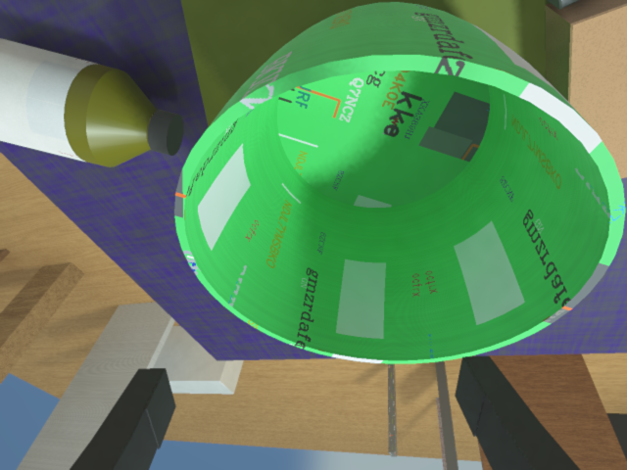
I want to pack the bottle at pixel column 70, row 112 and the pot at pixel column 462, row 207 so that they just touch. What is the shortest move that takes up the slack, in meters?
0.06 meters
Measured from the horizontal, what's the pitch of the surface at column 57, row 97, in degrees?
43°
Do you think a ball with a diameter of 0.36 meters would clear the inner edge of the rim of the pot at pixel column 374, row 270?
nope
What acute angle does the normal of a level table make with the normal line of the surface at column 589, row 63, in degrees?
0°
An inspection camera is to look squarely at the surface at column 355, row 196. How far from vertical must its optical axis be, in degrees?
0°
